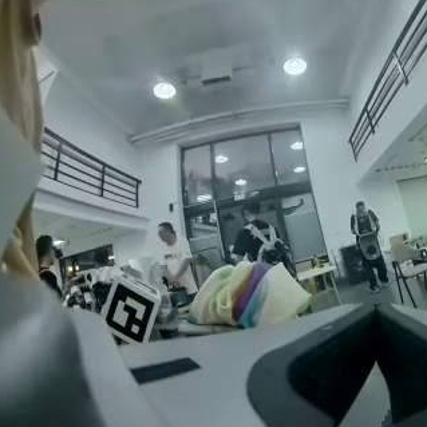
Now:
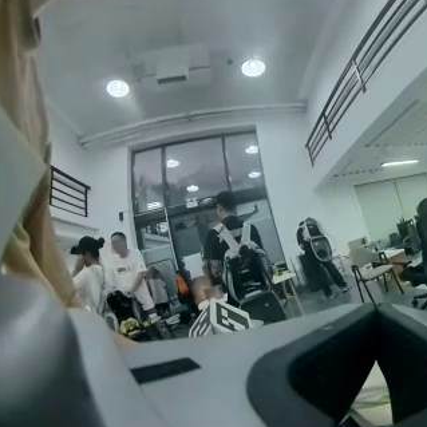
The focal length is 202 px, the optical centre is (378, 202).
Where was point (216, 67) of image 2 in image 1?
[259, 67]
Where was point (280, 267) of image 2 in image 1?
[321, 258]
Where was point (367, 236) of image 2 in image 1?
[408, 232]
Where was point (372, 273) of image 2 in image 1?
[413, 271]
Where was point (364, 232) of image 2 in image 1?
[406, 228]
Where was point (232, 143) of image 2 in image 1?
[277, 140]
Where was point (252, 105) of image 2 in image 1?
[296, 102]
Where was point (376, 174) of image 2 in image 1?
[420, 169]
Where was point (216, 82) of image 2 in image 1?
[259, 81]
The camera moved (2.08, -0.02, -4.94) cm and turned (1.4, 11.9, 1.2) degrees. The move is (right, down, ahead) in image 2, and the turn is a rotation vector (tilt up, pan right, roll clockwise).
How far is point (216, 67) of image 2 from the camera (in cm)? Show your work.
In image 1: (259, 67)
Lens distortion: too large to triangulate
Depth: about 348.0 cm
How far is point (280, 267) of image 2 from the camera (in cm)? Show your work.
In image 1: (321, 258)
Lens distortion: too large to triangulate
Depth: about 499.3 cm
